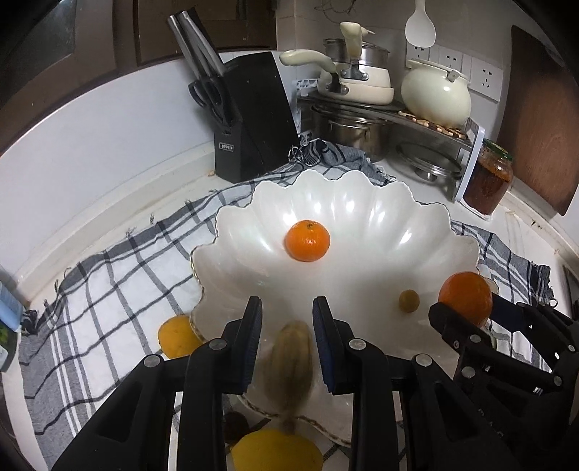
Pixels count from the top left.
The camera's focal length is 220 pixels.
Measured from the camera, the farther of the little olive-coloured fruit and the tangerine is the tangerine.
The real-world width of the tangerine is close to 4.8cm.
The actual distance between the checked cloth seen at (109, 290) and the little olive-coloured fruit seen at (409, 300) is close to 36.1cm.
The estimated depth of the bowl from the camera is 26.8cm.
